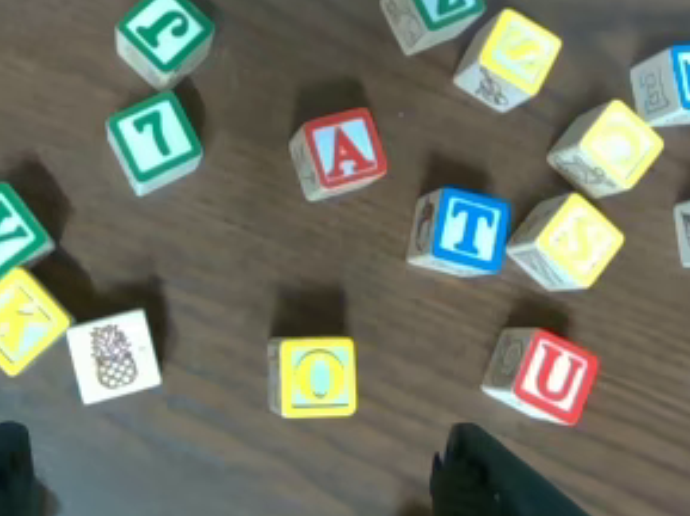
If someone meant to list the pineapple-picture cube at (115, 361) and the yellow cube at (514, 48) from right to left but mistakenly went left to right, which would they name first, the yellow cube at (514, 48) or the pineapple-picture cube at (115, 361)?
the pineapple-picture cube
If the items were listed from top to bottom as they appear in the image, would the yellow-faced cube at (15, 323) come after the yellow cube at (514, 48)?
yes
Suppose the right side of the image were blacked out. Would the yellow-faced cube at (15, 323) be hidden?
no
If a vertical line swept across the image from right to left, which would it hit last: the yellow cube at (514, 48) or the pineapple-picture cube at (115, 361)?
the pineapple-picture cube
